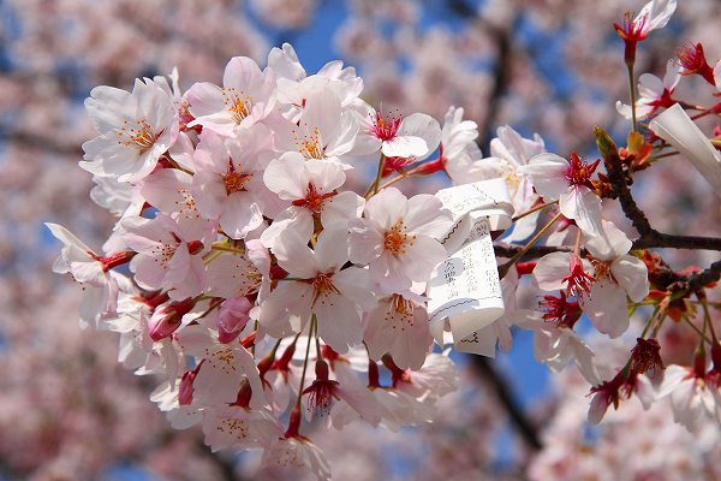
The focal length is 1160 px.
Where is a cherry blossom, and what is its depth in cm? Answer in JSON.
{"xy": [317, 291], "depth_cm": 35.3}
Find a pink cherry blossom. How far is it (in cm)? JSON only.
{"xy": [129, 130], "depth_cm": 38.2}
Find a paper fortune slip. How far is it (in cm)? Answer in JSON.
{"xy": [469, 265], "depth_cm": 35.3}
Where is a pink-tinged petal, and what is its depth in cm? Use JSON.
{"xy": [412, 342], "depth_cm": 36.2}
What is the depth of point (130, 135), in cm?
38.1
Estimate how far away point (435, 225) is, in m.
0.357
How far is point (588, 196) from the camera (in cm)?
35.8
